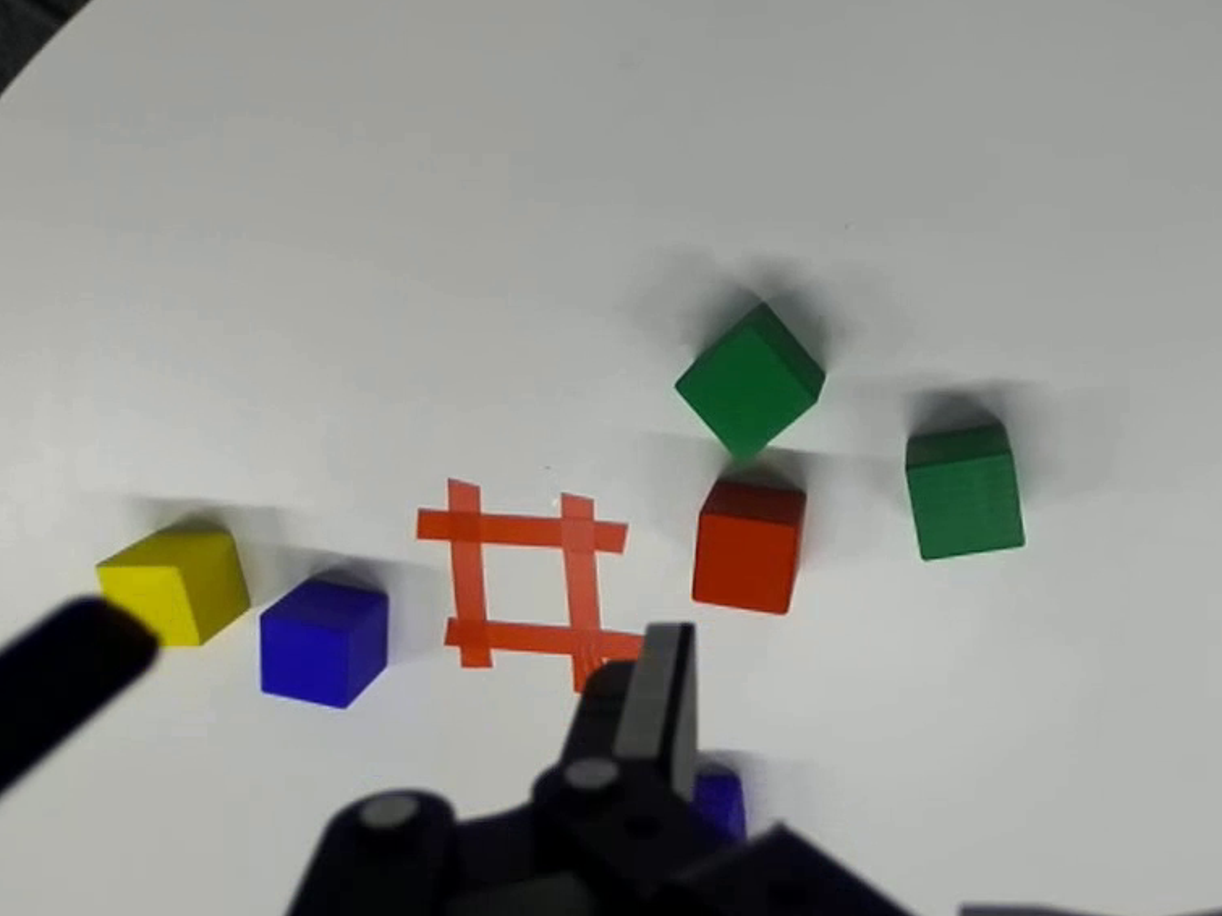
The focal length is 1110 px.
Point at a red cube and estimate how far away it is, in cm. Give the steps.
Location: (746, 544)
Edges: (739, 607), (756, 486)
Apparent span = √((756 − 739)² + (607 − 486)²) = 122 px
Physical span ≈ 6.2 cm
Depth = focal length × physical span / apparent span = 1110 × 6.2 / 122 = 56.4 cm
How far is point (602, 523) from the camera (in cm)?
60.2
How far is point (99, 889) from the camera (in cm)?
74.6
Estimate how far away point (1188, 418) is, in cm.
54.2
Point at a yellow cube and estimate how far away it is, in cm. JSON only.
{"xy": [172, 581], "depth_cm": 59.3}
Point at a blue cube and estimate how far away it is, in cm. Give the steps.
Location: (324, 641)
Edges: (323, 576), (323, 704)
Apparent span = 704 − 576 = 128 px
Physical span ≈ 7.3 cm
Depth = focal length × physical span / apparent span = 1110 × 7.3 / 128 = 63.3 cm
